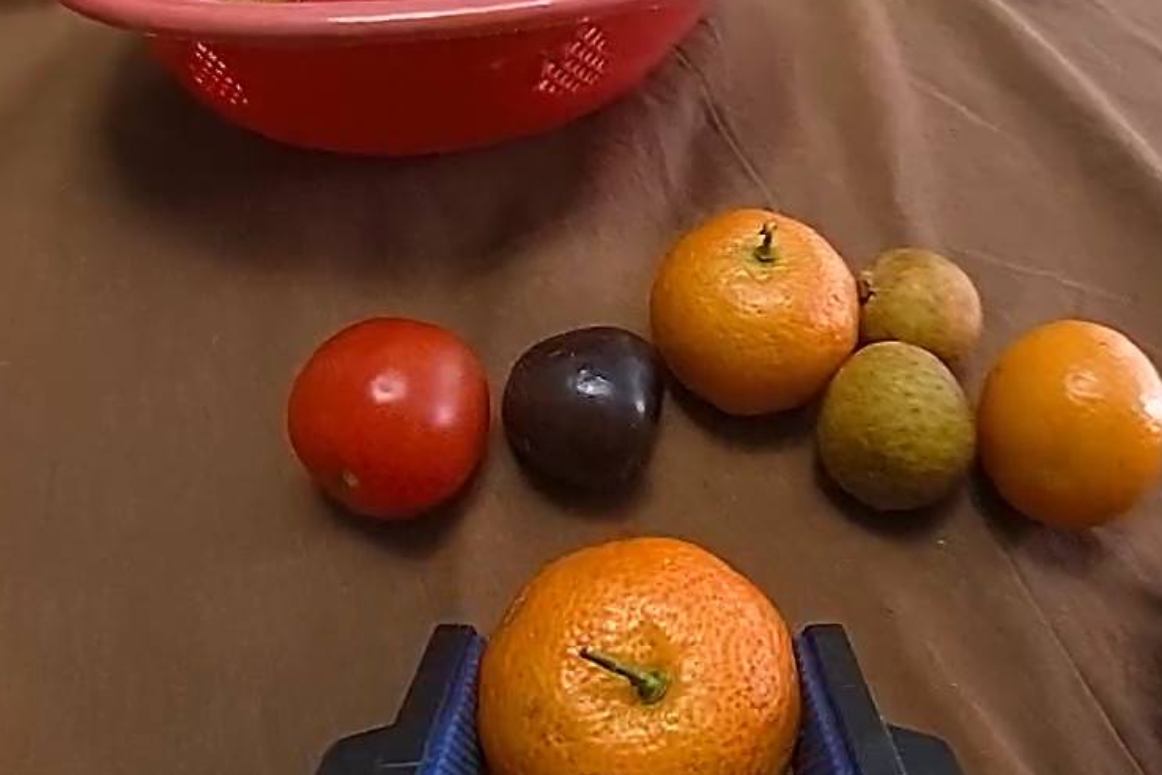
If the image were flipped left-to-right, on which side of the tomato near (391, 404) would the large orange near (635, 717) be, right or left? Left
Which horizontal direction in the camera image points from the large orange near (635, 717) toward the tomato near (391, 404): right or left? Left
